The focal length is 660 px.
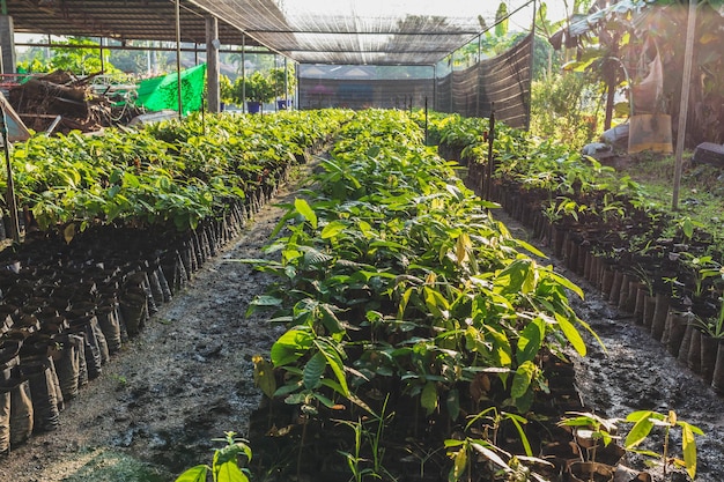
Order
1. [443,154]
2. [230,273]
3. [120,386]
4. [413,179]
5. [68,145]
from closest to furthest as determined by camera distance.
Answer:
[120,386], [413,179], [230,273], [68,145], [443,154]

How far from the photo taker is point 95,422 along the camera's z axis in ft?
9.11

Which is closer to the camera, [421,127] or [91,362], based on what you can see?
[91,362]

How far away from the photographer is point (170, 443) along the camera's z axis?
2.60 m

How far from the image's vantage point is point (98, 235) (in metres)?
4.65

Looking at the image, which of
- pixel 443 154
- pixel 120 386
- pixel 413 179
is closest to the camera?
pixel 120 386

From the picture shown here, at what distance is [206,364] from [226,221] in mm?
2621

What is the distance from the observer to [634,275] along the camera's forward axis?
4.14 meters

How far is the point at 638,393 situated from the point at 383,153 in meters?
2.84

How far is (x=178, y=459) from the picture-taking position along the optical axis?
2.48 metres

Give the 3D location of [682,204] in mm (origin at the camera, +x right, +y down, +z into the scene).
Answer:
(3688, -425, 7586)

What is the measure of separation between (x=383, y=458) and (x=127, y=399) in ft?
5.38

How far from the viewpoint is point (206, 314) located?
413 centimetres

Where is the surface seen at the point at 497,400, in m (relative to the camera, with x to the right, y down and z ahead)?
(0.42, 0.49, 2.04)

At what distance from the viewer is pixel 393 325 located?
214 cm

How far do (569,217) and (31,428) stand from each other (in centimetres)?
442

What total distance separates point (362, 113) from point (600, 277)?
1138 cm

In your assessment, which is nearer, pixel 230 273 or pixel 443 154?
pixel 230 273

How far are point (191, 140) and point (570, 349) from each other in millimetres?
4687

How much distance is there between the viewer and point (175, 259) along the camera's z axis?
14.5 feet

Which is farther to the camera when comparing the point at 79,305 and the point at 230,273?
the point at 230,273

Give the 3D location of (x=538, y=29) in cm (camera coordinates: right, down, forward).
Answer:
(634, -761, 2375)

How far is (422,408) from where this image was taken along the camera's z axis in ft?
6.59
